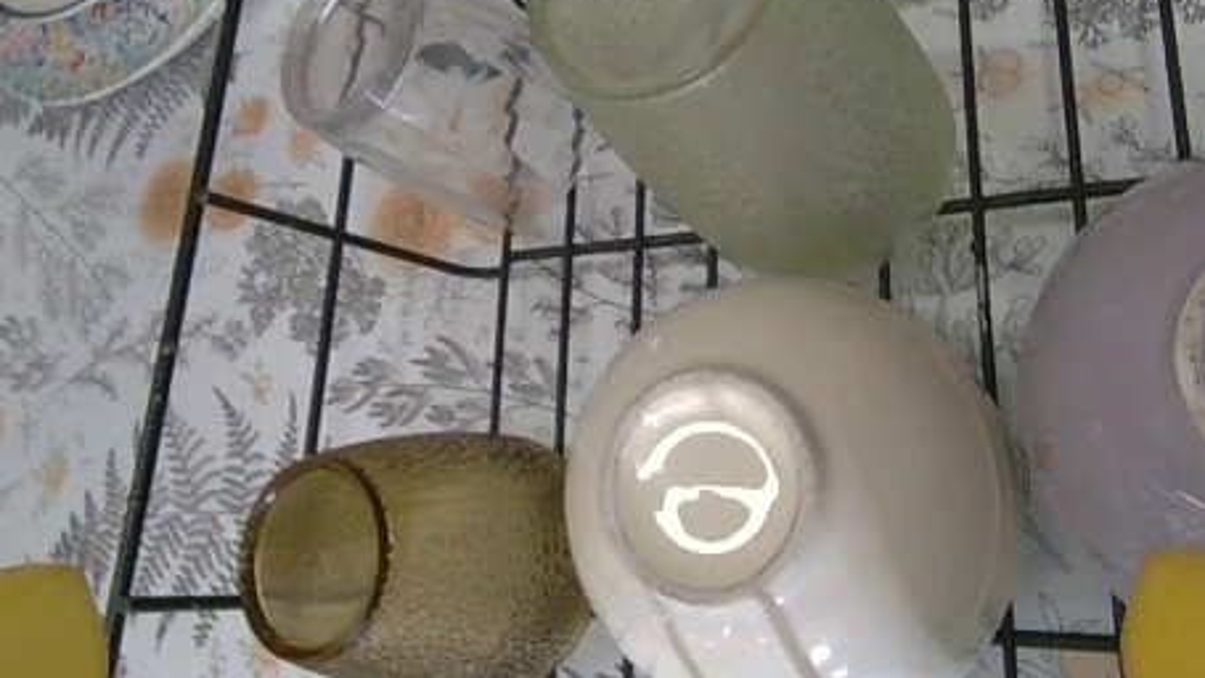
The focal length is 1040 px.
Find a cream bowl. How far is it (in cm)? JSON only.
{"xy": [793, 507], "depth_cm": 21.4}
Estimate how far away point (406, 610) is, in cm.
24.2
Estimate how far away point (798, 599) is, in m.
0.214
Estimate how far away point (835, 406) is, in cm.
21.8
